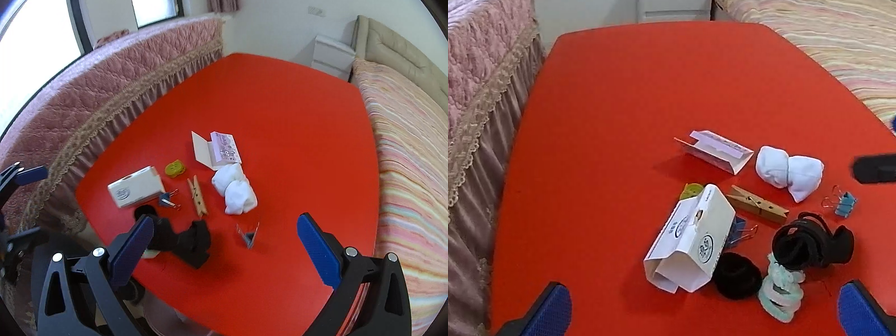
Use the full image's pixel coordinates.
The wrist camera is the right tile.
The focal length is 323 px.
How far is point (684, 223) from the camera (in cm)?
22.4
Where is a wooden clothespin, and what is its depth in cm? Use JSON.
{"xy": [757, 203], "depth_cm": 29.7}
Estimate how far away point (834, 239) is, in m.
0.249
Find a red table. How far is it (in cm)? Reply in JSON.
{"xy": [608, 115], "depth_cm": 40.2}
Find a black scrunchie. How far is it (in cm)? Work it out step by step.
Location: (736, 275)
Opposite edges: (729, 299), (746, 256)
Apparent size = √((746 − 729)² + (299 − 256)²) = 46 px
True size ≈ 3.5 cm
Distance from the camera = focal length × true size ÷ apparent size = 323 × 3.5 ÷ 46 = 24.6 cm
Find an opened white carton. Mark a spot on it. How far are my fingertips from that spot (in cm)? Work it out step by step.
Where the fingertips would meet: at (705, 281), depth ≈ 13.1 cm
Opened white carton: at (689, 240), depth ≈ 20.7 cm
Ahead = object depth − fingertip depth = 20.7 − 13.1 = 7.6 cm
Right of the fingertips ≈ -1.0 cm
Down from the fingertips ≈ -0.7 cm
Total distance = √(ahead² + right² + down²) = √(7.6² + (-1.0)² + (-0.7)²) = 7.7 cm
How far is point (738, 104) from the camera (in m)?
0.439
